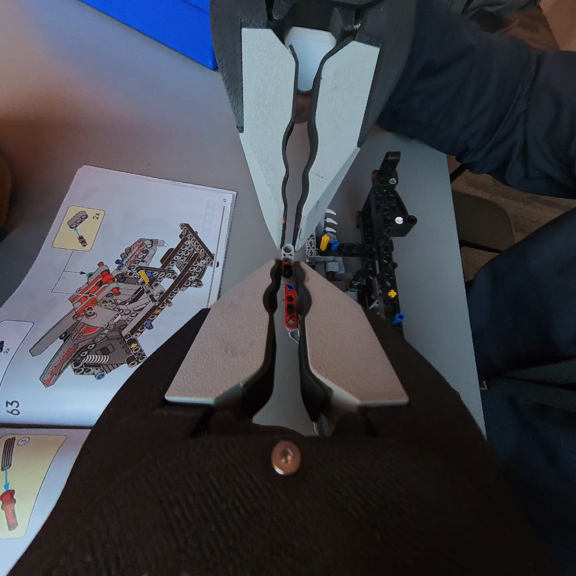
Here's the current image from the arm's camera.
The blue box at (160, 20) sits 254 mm from the camera.
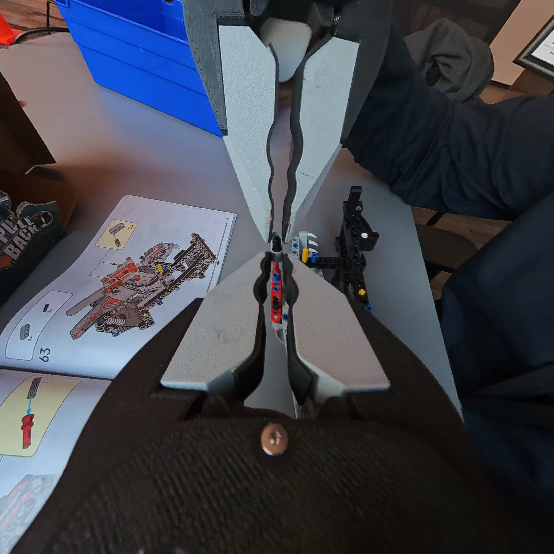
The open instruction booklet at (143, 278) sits 210 mm from the camera.
